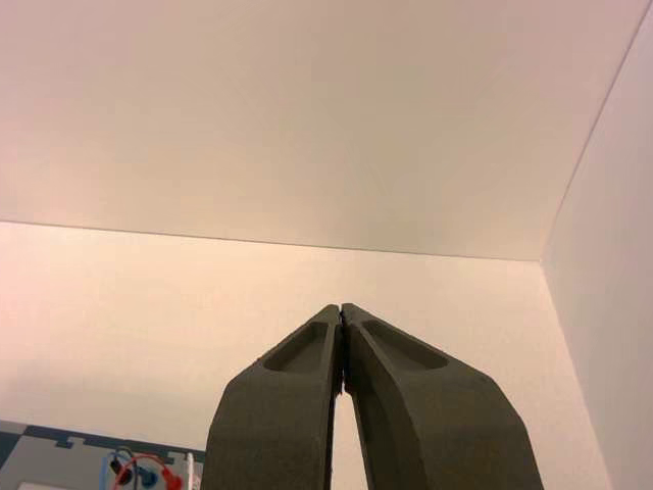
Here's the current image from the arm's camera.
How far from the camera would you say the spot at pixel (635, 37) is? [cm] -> 47.2 cm
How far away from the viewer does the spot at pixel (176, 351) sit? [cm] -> 56.6 cm
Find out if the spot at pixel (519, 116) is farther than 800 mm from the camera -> no
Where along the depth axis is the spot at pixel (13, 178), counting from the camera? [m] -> 0.692 m
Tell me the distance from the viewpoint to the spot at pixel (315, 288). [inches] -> 25.3 in
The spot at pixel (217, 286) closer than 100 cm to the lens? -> yes
